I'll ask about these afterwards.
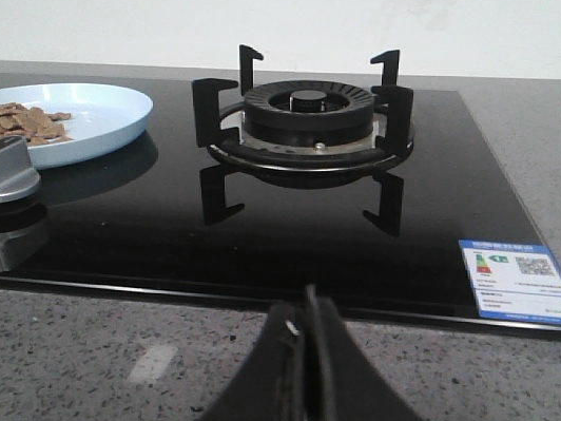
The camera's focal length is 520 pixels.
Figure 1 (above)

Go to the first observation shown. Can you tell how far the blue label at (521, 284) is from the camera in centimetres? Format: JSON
{"estimate_cm": 24.8}
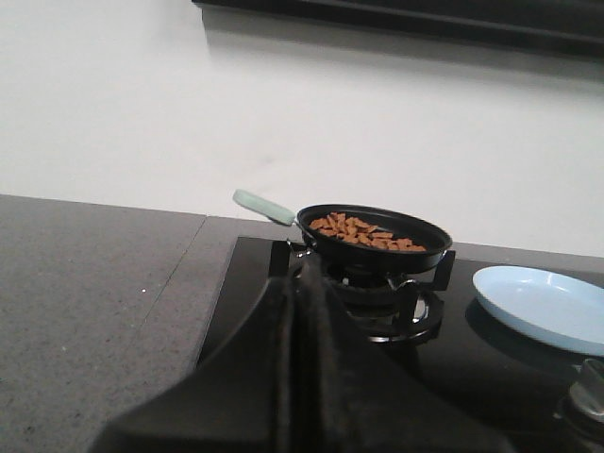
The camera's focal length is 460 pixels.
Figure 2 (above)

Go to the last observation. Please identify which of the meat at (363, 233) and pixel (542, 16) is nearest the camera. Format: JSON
{"estimate": "meat at (363, 233)"}
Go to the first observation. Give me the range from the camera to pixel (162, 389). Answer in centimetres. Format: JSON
{"estimate_cm": 20.2}
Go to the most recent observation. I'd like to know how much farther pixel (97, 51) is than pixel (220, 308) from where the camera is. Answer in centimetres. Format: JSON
{"estimate_cm": 22.0}
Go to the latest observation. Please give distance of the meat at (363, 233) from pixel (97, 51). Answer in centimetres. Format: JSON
{"estimate_cm": 47.6}
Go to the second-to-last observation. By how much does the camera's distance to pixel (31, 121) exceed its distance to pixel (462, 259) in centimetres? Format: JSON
{"estimate_cm": 17.4}
